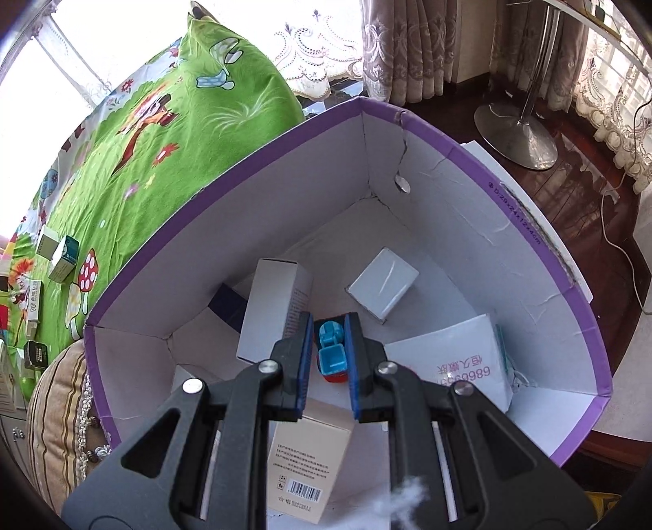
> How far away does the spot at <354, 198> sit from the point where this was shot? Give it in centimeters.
Looks like 23.6 cm.
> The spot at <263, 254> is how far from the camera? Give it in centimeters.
Somewhere near 22.1 cm.
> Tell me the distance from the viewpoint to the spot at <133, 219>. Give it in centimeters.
Around 16.7 cm.
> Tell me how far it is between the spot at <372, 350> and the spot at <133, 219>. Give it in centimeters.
Roughly 21.3 cm in a straight line.
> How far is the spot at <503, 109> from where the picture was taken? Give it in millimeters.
About 850 mm from the camera.
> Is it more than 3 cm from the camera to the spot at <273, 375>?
Yes
